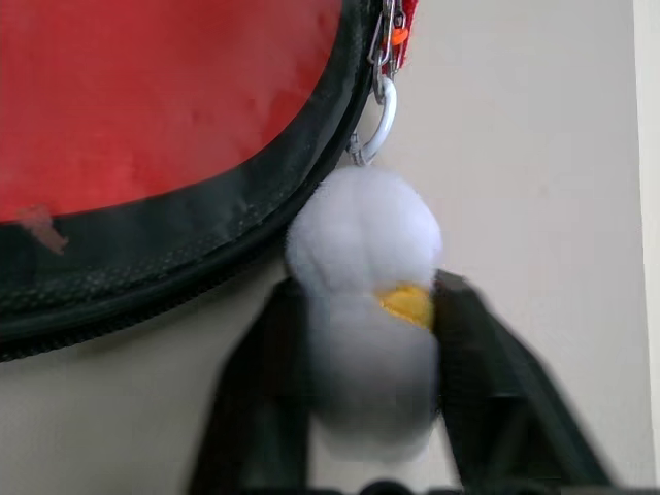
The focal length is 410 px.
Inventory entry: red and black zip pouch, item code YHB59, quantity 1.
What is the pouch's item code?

The pouch's item code is YHB59.

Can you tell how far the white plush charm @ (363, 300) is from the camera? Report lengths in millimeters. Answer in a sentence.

The camera is 79 millimeters from the white plush charm @ (363, 300).

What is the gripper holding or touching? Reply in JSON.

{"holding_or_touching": "white plush charm"}

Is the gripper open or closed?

The gripper is partly open, with its fingers on either side of an object.

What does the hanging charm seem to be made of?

It seems to be made of soft, fuzzy plush fabric.

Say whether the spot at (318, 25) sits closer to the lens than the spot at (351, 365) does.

no

